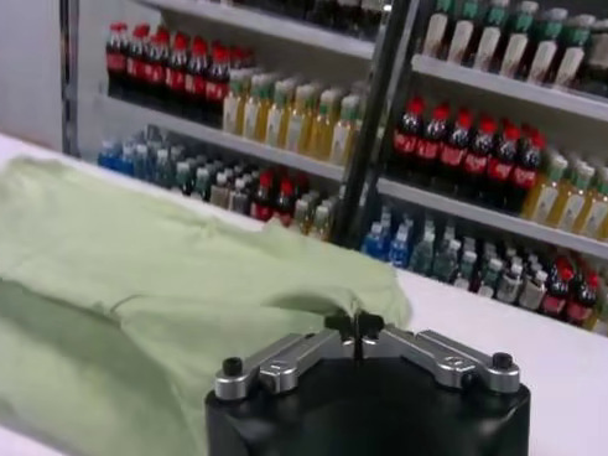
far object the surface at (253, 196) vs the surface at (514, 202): surface at (253, 196)
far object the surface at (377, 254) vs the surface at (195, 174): surface at (195, 174)
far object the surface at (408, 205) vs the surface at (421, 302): surface at (408, 205)
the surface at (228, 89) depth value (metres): 1.33
